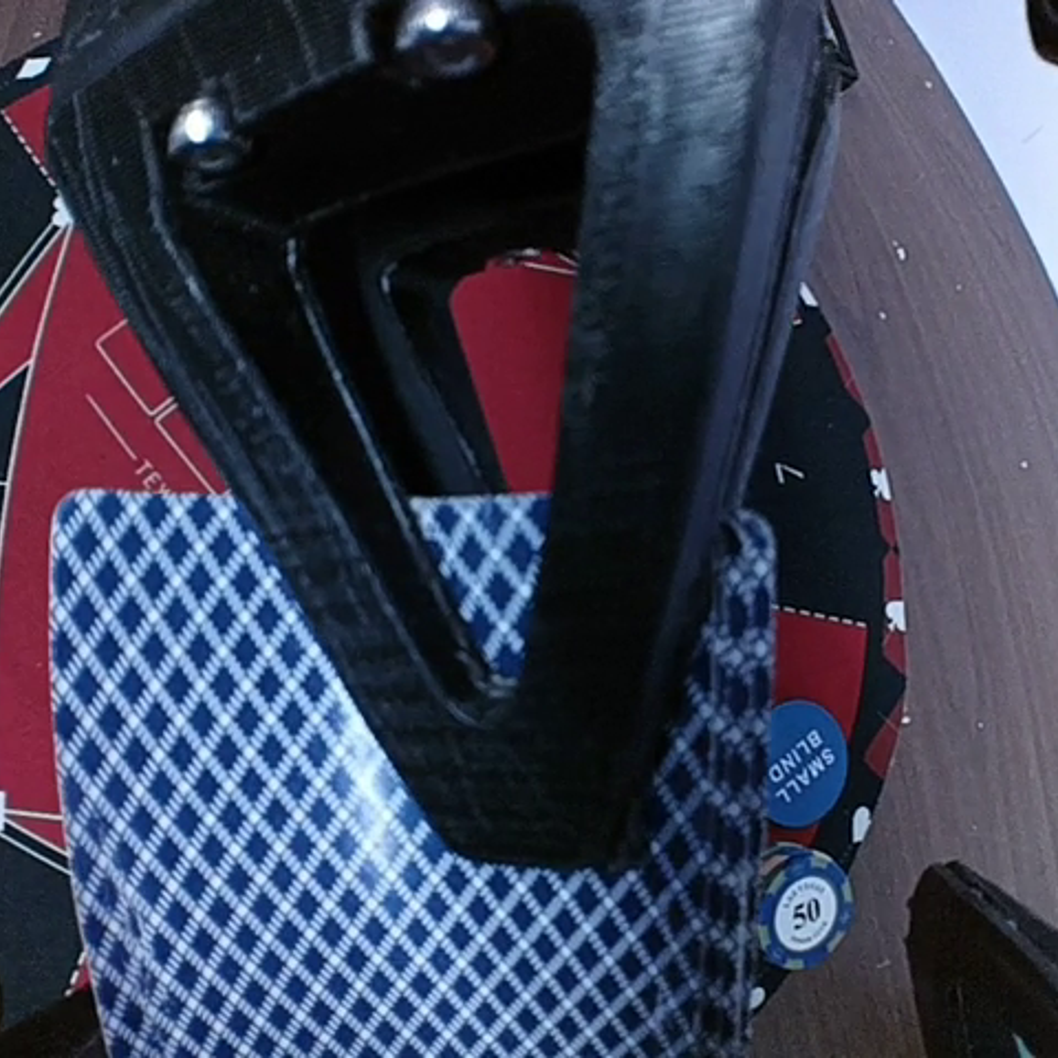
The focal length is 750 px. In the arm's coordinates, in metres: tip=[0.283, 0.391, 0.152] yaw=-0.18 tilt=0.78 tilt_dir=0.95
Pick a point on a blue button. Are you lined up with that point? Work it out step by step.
Blue button: pixel (805, 748)
Spot straight below the gripper: (423, 819)
Error right in the image ≈ 0.142 m
Error up in the image ≈ 0.018 m
Image right, in the arm's axes = (cos(yaw), sin(yaw)) = (cos(-0.18), sin(-0.18)) = (0.984, -0.179)
Image up, in the arm's axes = (-sin(yaw), cos(yaw)) = (0.179, 0.984)
Move = error right · image right + error up · image up = 0.142 · (0.984, -0.179) + 0.018 · (0.179, 0.984) = (0.143, -0.008) m
Goal = tip + move = (0.283, 0.391) + (0.143, -0.008) = (0.426, 0.383) m
Distance to move = √(0.143² + (-0.008)²) = 0.143 m
Lined up (within 0.02 m)? 0.143 ≥ 0.02, so no
